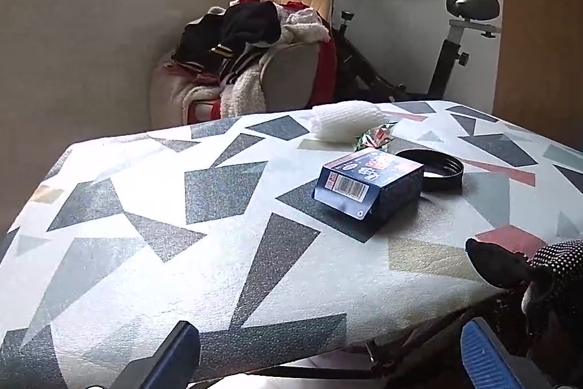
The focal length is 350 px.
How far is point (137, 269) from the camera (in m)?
0.288
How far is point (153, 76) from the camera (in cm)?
114.4
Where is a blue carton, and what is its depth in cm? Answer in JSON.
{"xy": [367, 182], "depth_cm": 34.1}
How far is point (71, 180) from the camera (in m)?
0.449
